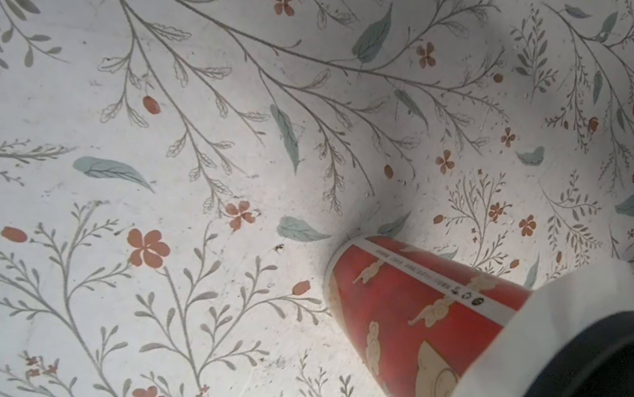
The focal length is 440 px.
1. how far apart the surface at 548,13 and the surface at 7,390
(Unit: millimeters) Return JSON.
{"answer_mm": 369}
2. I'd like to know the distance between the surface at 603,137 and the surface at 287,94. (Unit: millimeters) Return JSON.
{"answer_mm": 259}
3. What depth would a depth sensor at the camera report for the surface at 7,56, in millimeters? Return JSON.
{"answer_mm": 210}
